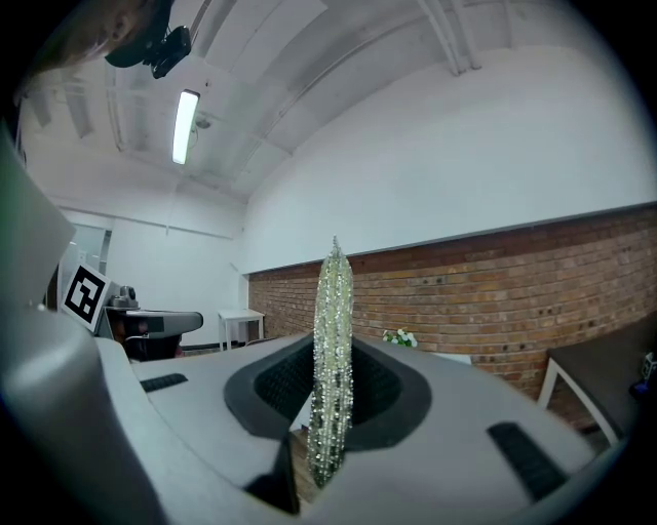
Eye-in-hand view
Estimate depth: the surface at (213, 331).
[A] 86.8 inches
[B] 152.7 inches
A
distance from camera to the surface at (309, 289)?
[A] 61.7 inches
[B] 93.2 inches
A
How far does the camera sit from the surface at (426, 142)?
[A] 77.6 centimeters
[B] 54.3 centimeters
A
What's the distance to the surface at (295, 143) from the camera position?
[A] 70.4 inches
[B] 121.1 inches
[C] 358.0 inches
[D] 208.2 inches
A
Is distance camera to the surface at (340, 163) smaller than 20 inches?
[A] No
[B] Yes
A
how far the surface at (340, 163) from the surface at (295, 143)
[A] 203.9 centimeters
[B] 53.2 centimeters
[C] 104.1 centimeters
C
